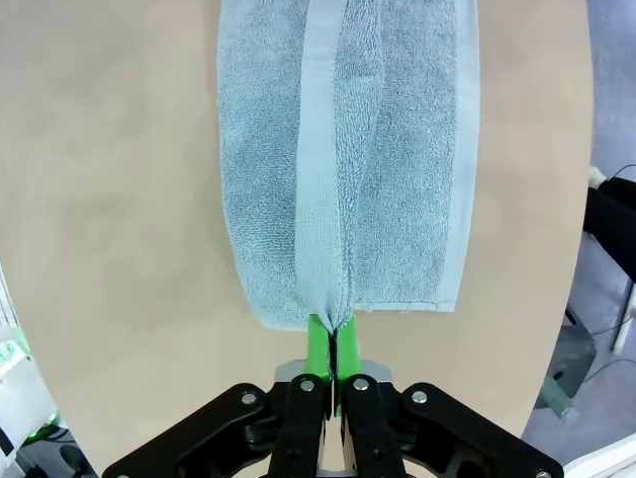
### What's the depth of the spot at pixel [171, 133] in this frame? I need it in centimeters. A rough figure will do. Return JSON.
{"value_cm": 26}

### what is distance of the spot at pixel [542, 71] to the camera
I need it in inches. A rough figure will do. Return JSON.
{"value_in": 9}

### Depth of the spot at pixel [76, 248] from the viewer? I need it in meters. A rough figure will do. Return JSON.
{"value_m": 0.29}

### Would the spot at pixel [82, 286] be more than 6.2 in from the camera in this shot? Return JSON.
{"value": true}

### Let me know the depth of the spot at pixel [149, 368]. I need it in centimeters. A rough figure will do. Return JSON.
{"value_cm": 33}

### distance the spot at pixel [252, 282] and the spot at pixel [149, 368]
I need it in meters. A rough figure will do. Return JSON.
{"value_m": 0.16}

